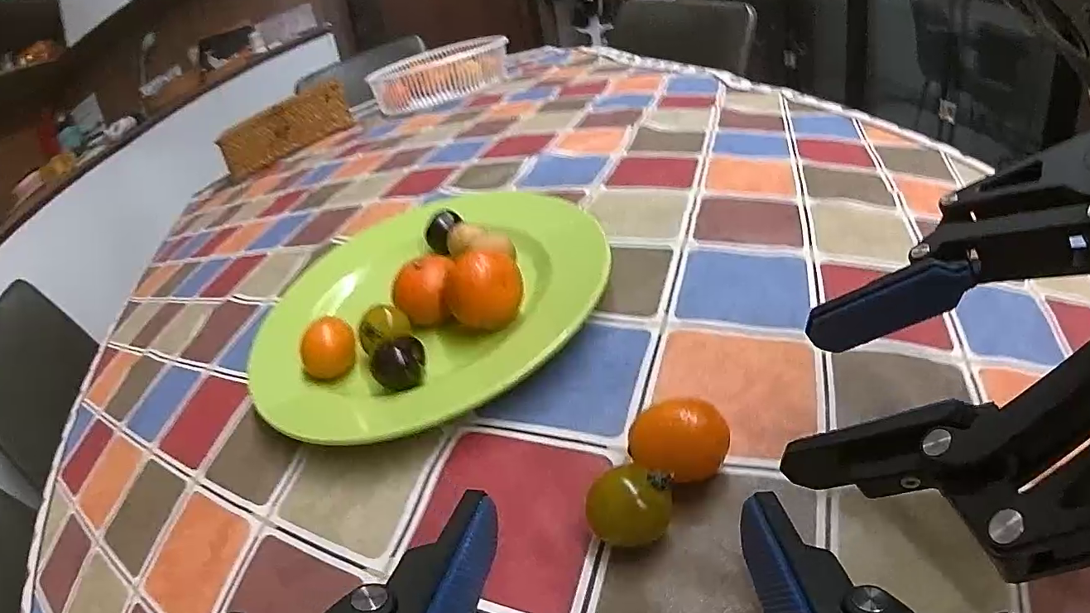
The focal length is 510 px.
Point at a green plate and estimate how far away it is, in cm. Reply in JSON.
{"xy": [542, 339], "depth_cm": 21.9}
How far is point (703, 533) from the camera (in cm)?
16.6
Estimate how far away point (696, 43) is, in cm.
66.0
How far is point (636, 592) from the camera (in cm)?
15.3
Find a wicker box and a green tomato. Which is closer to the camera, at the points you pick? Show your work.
Wicker box: pixel (285, 138), depth ≈ 68.2 cm
Green tomato: pixel (629, 505), depth ≈ 15.3 cm
Comparison: 15.3 < 68.2
Closer to the camera: green tomato
